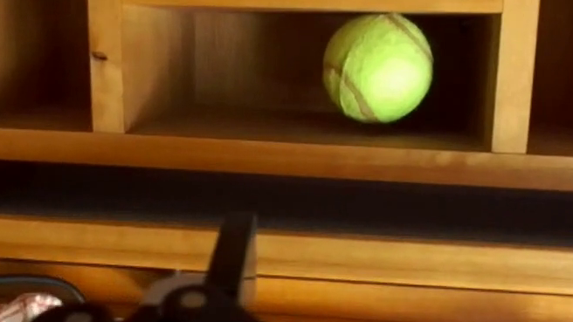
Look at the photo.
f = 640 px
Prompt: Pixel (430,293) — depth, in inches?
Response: 12.2

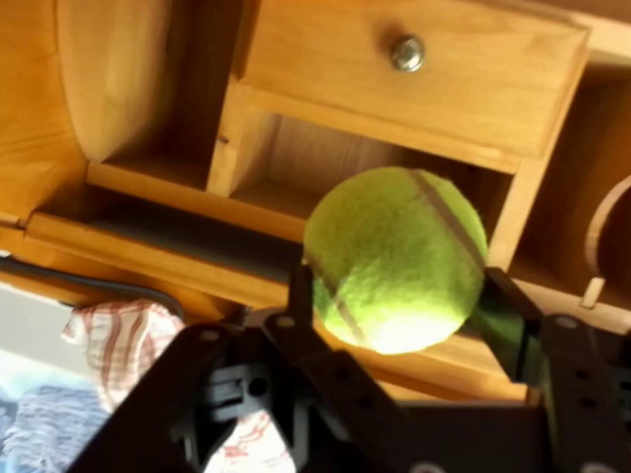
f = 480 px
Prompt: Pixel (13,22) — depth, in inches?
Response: 10.2

